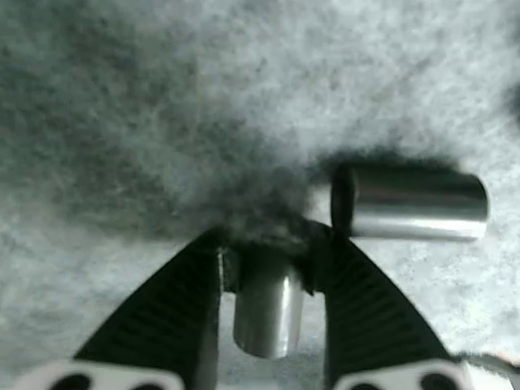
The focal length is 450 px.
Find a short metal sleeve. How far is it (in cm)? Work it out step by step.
Pixel: (264, 311)
Edges: (234, 299), (302, 307)
Size in the image = sqrt((302 - 234)**2 + (307 - 299)**2) = 68 px
True size ~ 1.7 cm
Distance from the camera = focal length * true size / size in the image = 450 * 1.7 / 68 = 11.2 cm
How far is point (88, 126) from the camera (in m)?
0.09
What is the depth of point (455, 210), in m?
0.11
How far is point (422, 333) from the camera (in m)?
0.09
